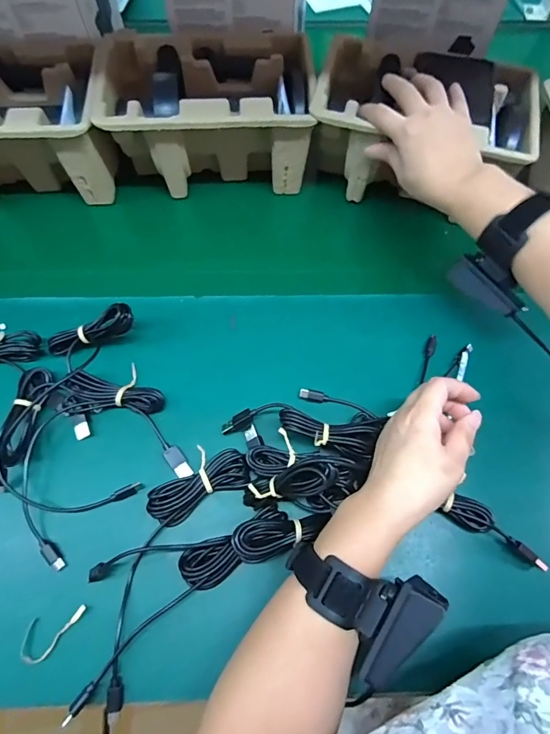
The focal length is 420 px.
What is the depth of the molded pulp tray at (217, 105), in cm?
48.2
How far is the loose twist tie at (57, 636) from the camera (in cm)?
31.7
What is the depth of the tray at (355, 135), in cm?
47.4
